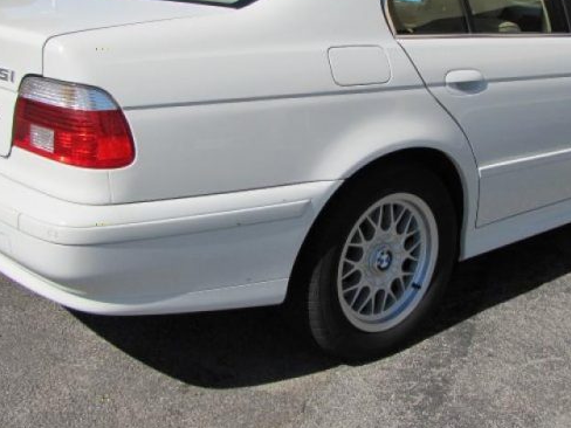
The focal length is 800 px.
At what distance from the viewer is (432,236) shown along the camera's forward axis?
10.2 feet

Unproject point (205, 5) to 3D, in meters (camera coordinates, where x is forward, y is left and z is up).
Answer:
(2.63, 0.27, 0.69)

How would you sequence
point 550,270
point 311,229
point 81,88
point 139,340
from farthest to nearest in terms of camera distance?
point 550,270 > point 139,340 > point 311,229 > point 81,88

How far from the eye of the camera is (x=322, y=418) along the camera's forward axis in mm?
2698

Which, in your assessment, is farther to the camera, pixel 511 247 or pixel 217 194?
pixel 511 247

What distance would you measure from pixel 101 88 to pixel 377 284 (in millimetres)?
1332

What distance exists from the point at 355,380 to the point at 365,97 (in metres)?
1.03

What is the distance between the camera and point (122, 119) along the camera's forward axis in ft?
7.43

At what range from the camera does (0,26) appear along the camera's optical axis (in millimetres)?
2554

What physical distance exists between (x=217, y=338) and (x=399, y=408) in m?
0.82

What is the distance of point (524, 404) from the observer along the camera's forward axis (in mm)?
2795

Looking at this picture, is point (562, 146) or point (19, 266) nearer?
point (19, 266)

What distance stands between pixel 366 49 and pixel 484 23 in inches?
29.5

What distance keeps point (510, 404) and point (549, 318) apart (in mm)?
737

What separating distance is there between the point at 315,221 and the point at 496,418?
0.91 m

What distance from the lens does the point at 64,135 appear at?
2.32m

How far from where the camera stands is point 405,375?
296 cm

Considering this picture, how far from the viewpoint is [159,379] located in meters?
2.91

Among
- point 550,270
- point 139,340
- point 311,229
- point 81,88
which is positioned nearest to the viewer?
point 81,88

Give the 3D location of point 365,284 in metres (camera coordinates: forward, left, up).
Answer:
(3.00, -0.30, -0.26)

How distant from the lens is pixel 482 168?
3101 mm

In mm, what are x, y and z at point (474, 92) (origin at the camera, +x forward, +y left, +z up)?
(2996, -723, 462)

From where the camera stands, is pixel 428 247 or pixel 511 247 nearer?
pixel 428 247
